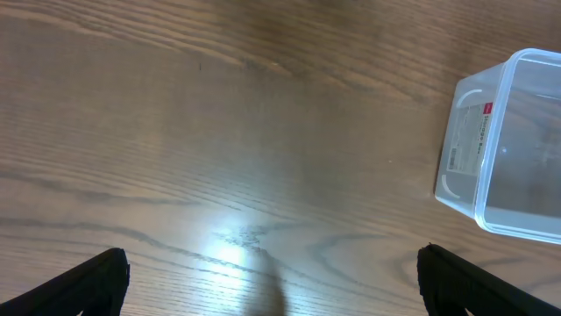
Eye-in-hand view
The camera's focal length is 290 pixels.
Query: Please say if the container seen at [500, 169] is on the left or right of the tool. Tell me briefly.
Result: Hmm, right.
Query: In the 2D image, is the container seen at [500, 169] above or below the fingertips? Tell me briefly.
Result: The container seen at [500, 169] appears above the fingertips in the 2D image.
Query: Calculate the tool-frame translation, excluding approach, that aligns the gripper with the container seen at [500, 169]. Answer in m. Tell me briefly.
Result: Move the gripper 0.296 meters right and 0.110 meters down.
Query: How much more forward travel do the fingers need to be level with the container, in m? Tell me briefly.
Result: Looks like 0.268 meters.
